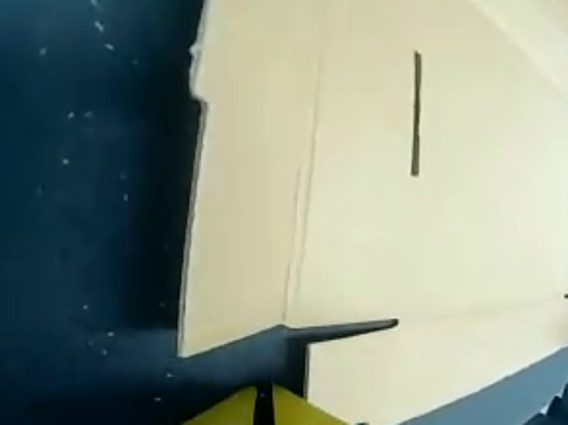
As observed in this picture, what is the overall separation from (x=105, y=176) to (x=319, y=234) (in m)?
0.06

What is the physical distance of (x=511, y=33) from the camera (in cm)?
17.8

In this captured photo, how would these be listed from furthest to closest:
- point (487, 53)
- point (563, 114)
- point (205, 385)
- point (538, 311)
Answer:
point (563, 114), point (538, 311), point (487, 53), point (205, 385)

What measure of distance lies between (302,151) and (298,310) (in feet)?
0.13

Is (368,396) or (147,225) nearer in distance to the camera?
(147,225)

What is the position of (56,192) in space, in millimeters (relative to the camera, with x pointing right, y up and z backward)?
(-44, 5, -71)

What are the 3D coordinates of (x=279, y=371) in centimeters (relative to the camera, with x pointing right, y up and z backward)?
(-0.1, -4.1, -10.0)

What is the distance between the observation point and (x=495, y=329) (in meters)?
0.17

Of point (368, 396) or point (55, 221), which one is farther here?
point (368, 396)

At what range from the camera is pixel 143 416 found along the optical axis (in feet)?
0.27

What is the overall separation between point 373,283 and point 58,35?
0.352 ft

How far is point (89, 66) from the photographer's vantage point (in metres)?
0.07

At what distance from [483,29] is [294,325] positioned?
0.16 meters

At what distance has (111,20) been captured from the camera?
2.95 inches

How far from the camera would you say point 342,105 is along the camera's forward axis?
0.362 feet

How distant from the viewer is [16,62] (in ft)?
0.21

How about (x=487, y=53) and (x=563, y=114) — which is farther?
(x=563, y=114)

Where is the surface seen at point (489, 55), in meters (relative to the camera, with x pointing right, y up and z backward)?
(0.096, 0.075, -0.162)

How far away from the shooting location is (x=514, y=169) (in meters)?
0.18

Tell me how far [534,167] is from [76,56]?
215mm

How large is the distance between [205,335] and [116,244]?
0.03m

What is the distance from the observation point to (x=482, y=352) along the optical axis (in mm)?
164

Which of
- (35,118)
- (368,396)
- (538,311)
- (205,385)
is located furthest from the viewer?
(538,311)
